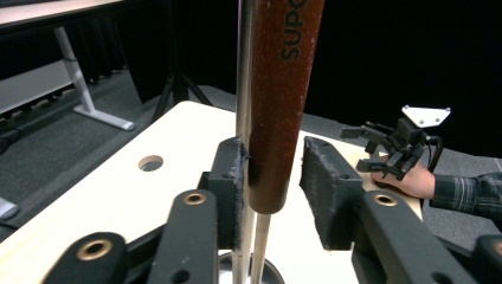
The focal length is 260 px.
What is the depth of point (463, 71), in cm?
122.6
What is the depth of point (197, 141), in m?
0.59
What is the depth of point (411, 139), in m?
0.42
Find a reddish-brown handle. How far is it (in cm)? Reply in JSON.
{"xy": [281, 79], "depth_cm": 7.6}
